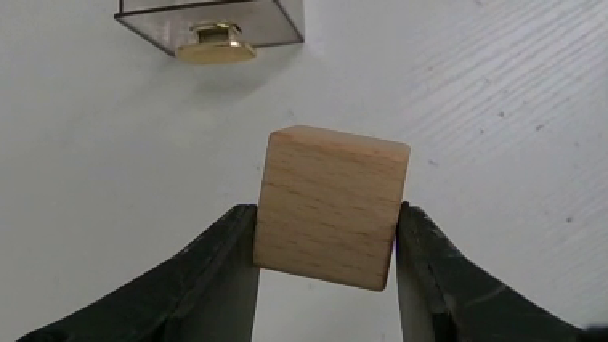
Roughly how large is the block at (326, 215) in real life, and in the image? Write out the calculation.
True size ≈ 3.1 cm
Opposite edges: (316, 278), (341, 134)
Size in the image = √((341 − 316)² + (278 − 134)²) = 146 px
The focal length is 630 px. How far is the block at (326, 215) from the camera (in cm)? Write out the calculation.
Distance = focal length × true size ÷ size in the image = 630 × 3.1 ÷ 146 = 13.4 cm
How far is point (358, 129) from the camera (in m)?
0.34
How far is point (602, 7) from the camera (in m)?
0.33
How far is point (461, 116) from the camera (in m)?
0.33
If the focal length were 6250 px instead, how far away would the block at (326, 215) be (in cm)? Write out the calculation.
Distance = focal length × true size ÷ size in the image = 6250 × 3.1 ÷ 146 = 132.7 cm
